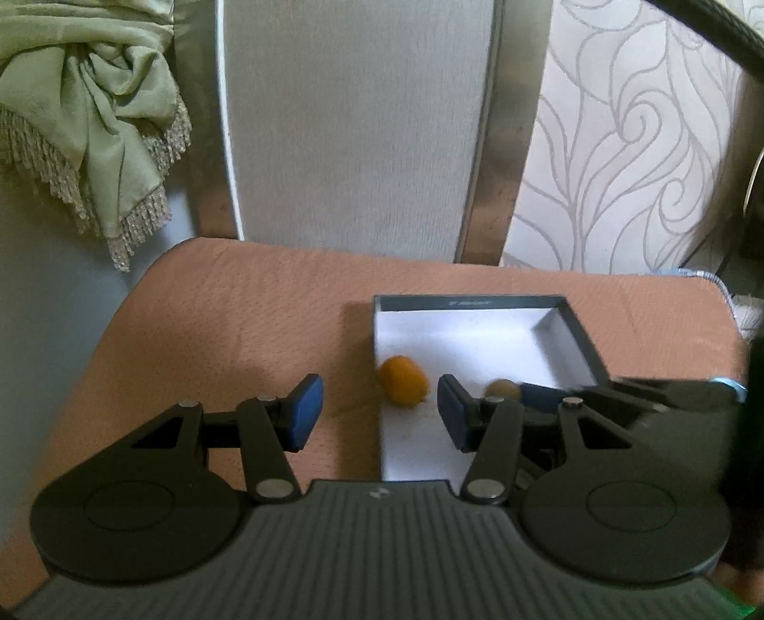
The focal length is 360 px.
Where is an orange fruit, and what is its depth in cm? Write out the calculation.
Location: (404, 382)
Edge pixels: (389, 358), (417, 403)
Apparent size = √((417 - 389)² + (403 - 358)²) = 53 px
Physical size ≈ 3.7 cm
Depth = focal length · physical size / apparent size = 360 · 3.7 / 53 = 25.1 cm
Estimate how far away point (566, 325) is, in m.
0.282
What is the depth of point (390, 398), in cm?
23.8
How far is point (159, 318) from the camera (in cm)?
29.7
